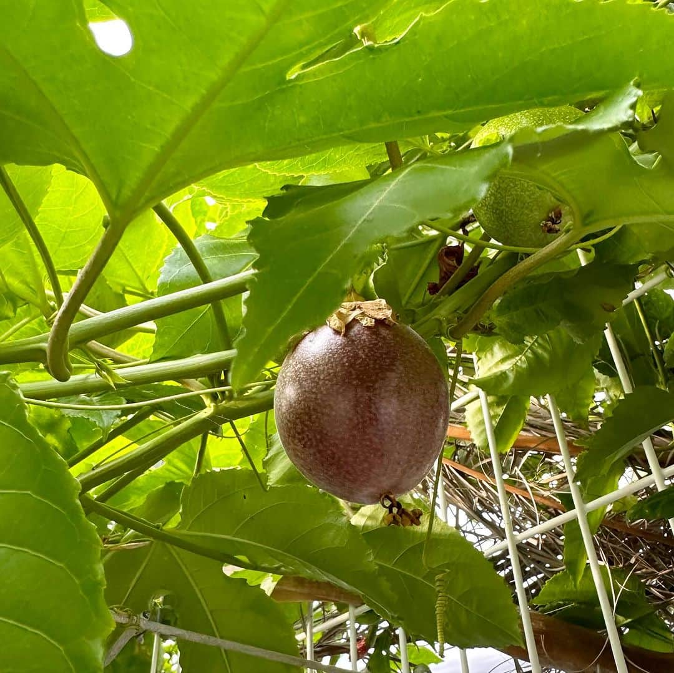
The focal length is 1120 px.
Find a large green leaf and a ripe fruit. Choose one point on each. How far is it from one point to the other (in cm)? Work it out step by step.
Large green leaf: pixel (341, 242), depth ~ 30.0 cm
Ripe fruit: pixel (361, 406), depth ~ 36.0 cm
Gap across the image ~ 4.8 cm
Depth gap = 36.0 - 30.0 = 6.0 cm
Total distance = sqrt(gap across the image**2 + depth gap**2) = sqrt(4.8**2 + 6.0**2) = 7.7 cm
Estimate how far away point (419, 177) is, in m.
0.30
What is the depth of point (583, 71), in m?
0.30
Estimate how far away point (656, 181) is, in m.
0.34
